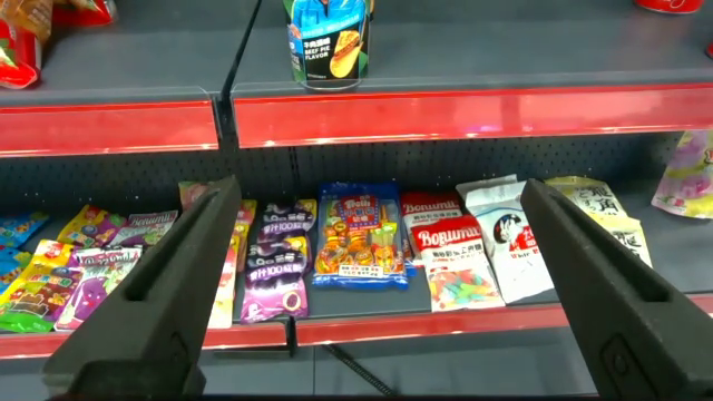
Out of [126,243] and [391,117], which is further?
[126,243]

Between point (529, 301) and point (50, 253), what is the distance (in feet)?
2.856

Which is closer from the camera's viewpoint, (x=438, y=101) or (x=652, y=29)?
(x=438, y=101)

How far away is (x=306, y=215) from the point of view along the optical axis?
28.60 inches

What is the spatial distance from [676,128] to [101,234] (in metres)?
0.885

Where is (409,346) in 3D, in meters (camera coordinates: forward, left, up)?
(0.969, -0.138, -0.366)

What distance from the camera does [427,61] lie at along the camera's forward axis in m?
0.332

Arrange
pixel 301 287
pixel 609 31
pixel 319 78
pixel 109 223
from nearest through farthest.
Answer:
pixel 319 78 → pixel 609 31 → pixel 301 287 → pixel 109 223

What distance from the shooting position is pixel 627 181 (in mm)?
823

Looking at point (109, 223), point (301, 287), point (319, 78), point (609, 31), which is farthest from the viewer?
point (109, 223)

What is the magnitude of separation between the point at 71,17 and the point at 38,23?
0.077 metres

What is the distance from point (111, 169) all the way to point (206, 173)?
18.3 centimetres

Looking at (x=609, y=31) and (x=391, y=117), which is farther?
(x=609, y=31)

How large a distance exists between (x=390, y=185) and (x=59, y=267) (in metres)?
0.638

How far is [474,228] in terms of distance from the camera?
0.667 meters

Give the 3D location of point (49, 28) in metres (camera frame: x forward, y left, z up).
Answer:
(0.364, 0.307, 0.180)

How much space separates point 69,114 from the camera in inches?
11.69

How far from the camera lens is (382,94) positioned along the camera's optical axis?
0.301 m

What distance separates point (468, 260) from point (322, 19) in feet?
1.612

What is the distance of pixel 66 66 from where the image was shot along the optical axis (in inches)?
13.43

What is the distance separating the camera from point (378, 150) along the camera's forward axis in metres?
0.730

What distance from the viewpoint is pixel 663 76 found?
0.310 meters

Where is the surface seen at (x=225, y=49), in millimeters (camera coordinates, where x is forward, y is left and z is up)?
(362, 131, 158)
